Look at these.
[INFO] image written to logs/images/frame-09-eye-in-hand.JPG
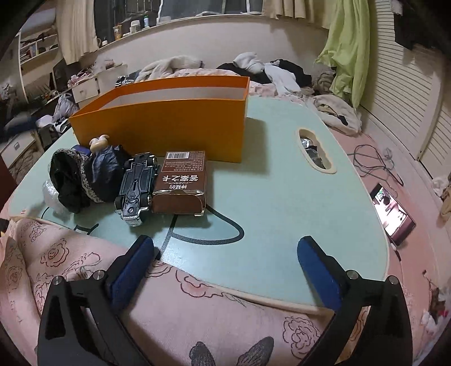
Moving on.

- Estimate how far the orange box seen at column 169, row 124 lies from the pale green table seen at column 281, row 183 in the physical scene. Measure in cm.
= 12.1
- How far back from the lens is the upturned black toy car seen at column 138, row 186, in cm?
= 11.9
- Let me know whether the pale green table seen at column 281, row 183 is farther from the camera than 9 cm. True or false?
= true
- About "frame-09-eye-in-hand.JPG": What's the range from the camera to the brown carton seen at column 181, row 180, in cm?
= 12.8
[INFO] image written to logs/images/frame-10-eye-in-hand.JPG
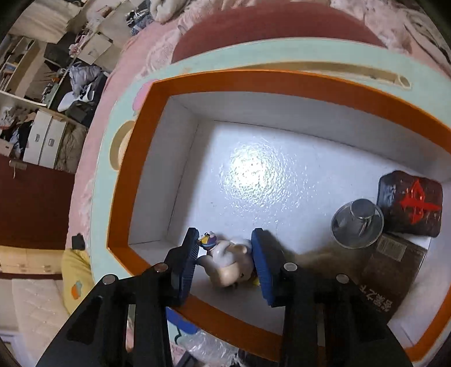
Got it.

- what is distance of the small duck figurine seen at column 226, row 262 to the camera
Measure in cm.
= 10.0
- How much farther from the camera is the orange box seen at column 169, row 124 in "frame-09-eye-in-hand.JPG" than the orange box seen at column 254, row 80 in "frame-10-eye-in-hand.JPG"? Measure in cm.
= 7.1
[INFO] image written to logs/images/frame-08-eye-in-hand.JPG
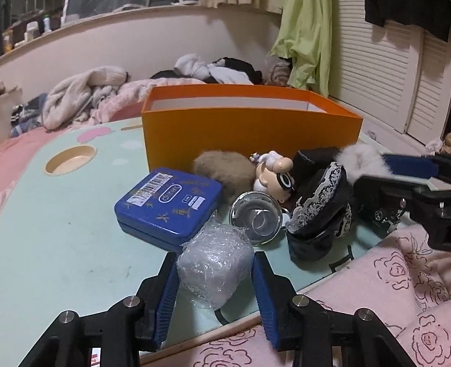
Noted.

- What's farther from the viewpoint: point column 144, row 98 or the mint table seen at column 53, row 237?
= point column 144, row 98
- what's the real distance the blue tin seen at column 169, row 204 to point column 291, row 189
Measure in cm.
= 9.5
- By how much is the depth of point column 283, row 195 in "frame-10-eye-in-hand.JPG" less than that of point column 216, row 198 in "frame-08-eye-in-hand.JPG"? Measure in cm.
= 3.2
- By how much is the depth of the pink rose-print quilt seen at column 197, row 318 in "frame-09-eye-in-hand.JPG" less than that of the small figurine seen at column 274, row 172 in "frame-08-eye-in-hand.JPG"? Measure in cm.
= 10.0
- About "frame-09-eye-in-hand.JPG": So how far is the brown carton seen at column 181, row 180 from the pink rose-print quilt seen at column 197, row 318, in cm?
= 9.5
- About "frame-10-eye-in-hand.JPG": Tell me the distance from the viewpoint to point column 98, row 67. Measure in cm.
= 96.6
